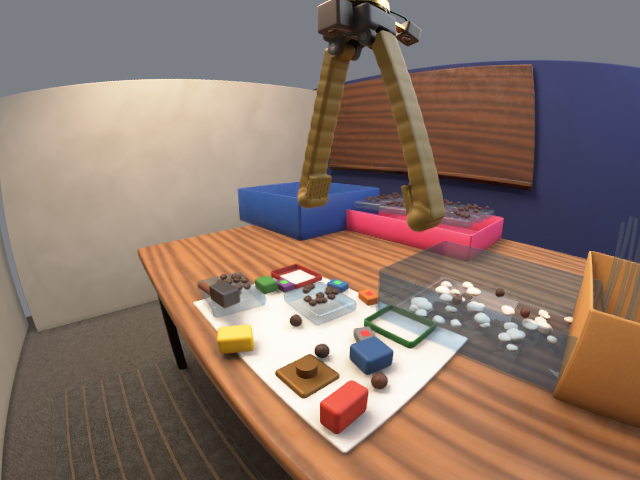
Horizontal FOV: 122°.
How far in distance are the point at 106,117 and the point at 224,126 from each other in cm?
100.1

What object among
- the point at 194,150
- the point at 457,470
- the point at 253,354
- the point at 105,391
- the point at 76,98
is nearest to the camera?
the point at 457,470

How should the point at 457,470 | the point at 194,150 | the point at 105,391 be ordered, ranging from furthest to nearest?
the point at 194,150
the point at 105,391
the point at 457,470

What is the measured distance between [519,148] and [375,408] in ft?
6.215

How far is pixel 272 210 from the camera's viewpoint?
1.497 m

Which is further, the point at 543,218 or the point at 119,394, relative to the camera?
the point at 543,218

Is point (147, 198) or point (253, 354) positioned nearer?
point (253, 354)

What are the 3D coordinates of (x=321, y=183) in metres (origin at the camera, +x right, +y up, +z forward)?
(0.002, 0.070, 0.366)

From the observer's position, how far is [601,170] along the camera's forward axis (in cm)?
122.1

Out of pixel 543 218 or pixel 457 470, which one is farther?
pixel 543 218

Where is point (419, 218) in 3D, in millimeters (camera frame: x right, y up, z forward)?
(86, 19, 249)

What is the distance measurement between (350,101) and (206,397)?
2614mm

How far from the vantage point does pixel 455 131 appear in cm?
192.3

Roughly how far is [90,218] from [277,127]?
1.826 m

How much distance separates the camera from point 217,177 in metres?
2.406

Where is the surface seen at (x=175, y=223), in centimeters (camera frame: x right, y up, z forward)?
(-117.5, 13.4, 224.3)

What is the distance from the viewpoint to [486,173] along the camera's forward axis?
1.819 metres

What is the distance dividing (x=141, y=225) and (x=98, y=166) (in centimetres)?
58.0

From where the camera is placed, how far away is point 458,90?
1815 mm

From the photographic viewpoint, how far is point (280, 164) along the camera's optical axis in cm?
279.4

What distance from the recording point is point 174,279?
0.947 meters

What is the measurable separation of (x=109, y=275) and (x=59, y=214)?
0.625 metres

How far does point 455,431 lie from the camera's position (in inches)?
14.48
